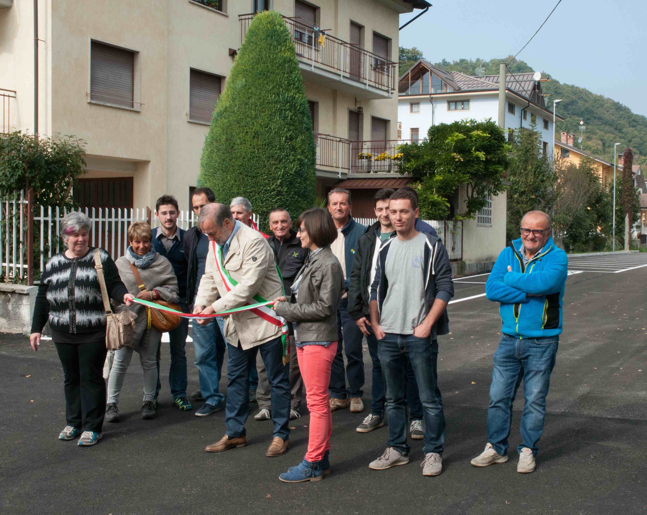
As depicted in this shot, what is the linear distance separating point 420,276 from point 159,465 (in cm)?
225

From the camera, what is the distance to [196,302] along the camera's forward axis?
5.01 metres

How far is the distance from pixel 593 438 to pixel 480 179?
1672 centimetres

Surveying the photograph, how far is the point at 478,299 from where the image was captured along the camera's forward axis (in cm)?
1436

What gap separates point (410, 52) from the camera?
6544 cm

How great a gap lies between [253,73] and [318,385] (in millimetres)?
12566

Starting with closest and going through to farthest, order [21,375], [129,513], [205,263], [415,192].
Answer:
1. [129,513]
2. [415,192]
3. [205,263]
4. [21,375]

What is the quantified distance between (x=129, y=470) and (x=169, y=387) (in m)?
2.21

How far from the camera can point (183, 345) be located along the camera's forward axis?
19.8 feet

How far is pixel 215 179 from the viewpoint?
609 inches

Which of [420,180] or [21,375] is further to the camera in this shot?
[420,180]

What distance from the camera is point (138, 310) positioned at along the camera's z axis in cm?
559

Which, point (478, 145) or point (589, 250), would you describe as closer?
point (478, 145)

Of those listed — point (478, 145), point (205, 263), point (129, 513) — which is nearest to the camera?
point (129, 513)

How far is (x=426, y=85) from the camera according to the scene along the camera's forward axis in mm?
51750

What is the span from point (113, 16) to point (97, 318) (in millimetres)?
12008

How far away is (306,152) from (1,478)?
1221 cm

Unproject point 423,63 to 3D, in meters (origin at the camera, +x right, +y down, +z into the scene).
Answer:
(7.92, -15.44, 50.66)

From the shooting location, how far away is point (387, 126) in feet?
86.7

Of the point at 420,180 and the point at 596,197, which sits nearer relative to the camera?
the point at 420,180

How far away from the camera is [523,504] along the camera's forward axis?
3816 millimetres

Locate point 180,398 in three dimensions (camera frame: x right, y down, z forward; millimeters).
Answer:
(-1326, 1304, 5914)

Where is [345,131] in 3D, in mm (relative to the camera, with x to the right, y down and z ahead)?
(810, -4685, 23703)
